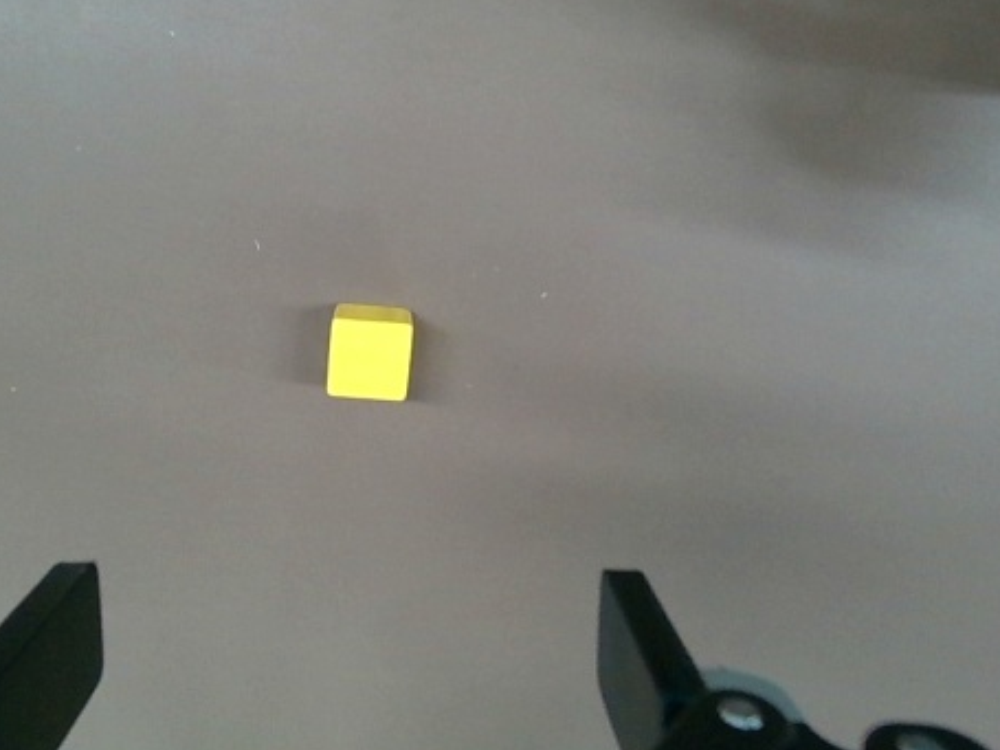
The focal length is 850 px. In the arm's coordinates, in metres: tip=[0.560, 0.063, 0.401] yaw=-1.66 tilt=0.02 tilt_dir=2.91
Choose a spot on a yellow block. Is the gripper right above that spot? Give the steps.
Yellow block: at (372, 337)
Going straight down, the gripper lands at: (393, 288)
Offset right in the image ≈ -0.012 m
Offset up in the image ≈ -0.023 m
Image right, in the arm's axes = (cos(yaw), sin(yaw)) = (cos(-1.66), sin(-1.66)) = (-0.089, -0.996)
Image up, in the arm's axes = (-sin(yaw), cos(yaw)) = (0.996, -0.089)
Move = offset right × image right + offset up × image up = -0.012 × (-0.089, -0.996) + (-0.023) × (0.996, -0.089) = (-0.022, 0.014) m
New position = tip + move = (0.560, 0.063) + (-0.022, 0.014) = (0.538, 0.077) m
Distance to move = √((-0.022)² + 0.014²) = 0.026 m
Lined up (within 0.02 m)? 0.026 ≥ 0.02, so no
